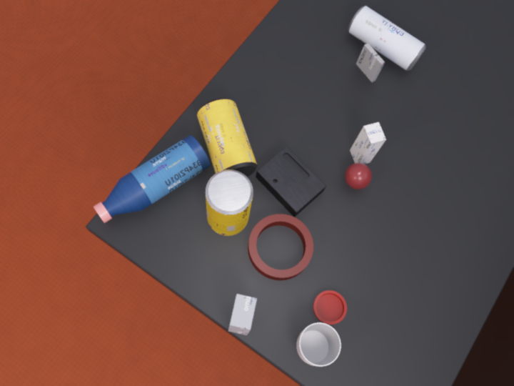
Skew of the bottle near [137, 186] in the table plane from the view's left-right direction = 37°
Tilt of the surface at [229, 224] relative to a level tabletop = 90°
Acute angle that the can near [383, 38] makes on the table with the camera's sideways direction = 37°
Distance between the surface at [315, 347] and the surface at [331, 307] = 6.5 cm
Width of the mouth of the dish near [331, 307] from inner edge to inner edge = 4.2 cm
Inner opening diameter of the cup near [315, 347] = 5.5 cm
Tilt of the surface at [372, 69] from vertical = 0°
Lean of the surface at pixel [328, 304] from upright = 90°
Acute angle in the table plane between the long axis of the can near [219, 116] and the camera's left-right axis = 72°
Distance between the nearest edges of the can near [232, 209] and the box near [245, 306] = 10.4 cm
